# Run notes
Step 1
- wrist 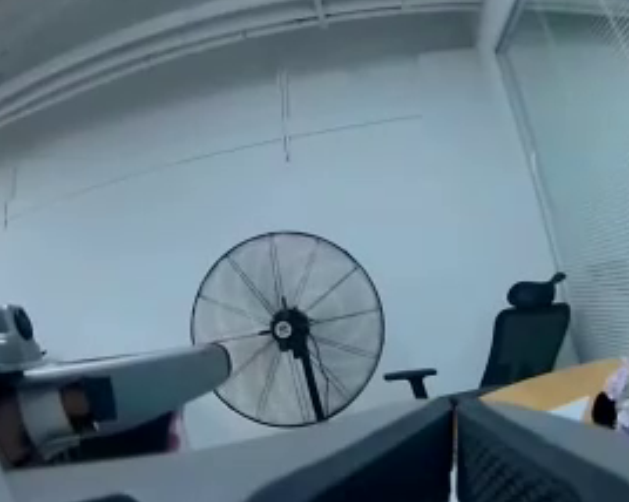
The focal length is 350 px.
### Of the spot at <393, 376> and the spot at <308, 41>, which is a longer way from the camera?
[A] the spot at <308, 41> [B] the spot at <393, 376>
A

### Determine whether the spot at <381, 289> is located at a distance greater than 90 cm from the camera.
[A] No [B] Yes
B

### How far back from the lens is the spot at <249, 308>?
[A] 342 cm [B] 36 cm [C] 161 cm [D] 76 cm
C

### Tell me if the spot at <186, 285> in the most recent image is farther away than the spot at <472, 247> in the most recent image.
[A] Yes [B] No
A

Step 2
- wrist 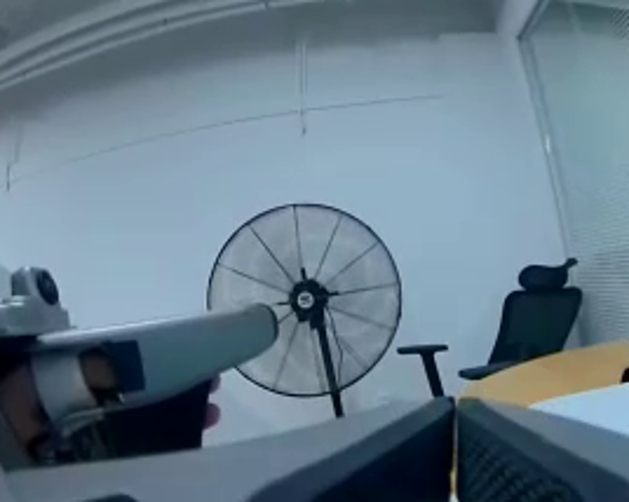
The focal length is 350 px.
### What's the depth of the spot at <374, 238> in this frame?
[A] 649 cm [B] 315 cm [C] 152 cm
C

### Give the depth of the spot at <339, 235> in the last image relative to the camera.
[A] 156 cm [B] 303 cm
A

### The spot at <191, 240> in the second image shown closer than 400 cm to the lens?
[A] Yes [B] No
A

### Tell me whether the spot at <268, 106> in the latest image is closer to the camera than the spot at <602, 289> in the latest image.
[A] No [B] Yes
A

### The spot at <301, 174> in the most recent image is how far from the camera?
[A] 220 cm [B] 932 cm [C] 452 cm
A

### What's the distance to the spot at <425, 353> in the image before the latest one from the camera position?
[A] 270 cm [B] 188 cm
B

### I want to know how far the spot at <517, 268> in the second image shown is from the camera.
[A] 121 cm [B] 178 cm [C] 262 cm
B

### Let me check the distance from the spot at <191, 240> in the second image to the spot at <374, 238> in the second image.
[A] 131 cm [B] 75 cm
A

